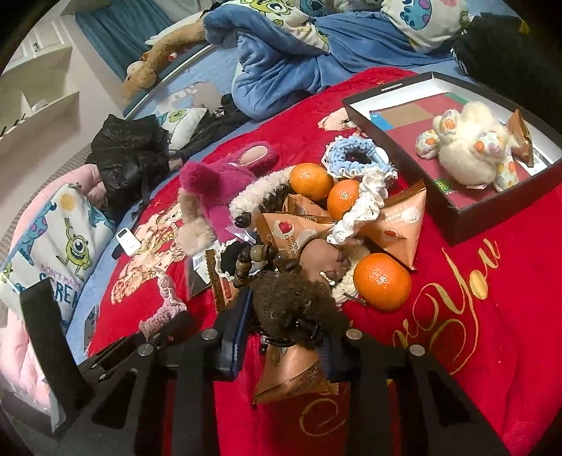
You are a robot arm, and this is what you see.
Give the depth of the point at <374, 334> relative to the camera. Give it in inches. Around 4.6 inches.
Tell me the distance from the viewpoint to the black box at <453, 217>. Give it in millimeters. Roughly 106 millimeters.
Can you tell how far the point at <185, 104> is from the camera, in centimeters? Its depth is about 103.3 centimeters.
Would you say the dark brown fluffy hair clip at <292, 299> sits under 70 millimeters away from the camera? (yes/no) no
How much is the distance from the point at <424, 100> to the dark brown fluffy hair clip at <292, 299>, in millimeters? Estimated: 379 millimeters.
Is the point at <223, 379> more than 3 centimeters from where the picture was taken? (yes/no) yes
